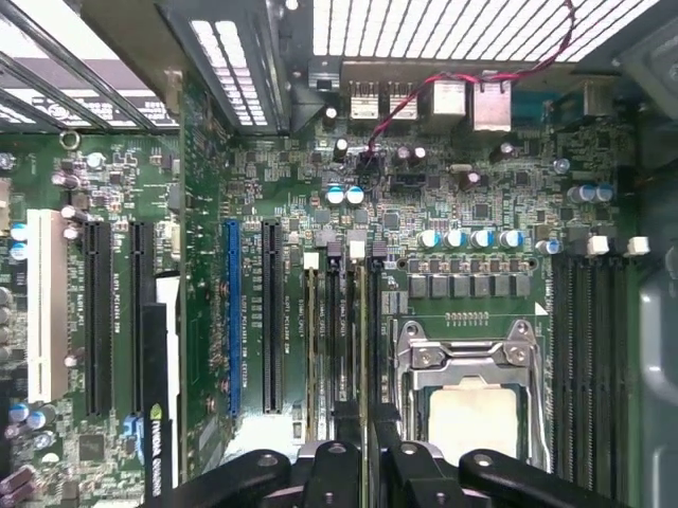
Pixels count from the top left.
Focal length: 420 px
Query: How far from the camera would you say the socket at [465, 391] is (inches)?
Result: 7.9
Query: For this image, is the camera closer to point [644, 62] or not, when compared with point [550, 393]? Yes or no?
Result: yes
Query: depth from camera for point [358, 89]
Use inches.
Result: 7.4
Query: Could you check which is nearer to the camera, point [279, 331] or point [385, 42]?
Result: point [385, 42]
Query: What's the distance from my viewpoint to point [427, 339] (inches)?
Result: 8.2
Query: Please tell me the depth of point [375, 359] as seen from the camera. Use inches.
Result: 8.0
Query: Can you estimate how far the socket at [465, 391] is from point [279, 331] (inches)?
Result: 3.7
